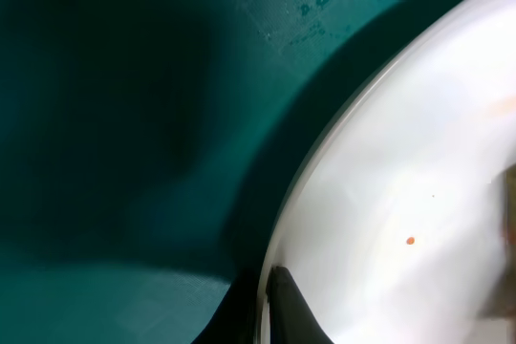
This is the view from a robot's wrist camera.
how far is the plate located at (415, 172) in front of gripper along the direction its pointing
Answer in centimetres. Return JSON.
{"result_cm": 1.2}
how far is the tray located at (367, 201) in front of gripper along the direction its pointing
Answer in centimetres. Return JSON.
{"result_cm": 0.8}
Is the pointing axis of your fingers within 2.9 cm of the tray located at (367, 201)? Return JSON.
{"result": false}
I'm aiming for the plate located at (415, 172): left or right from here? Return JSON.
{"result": "right"}
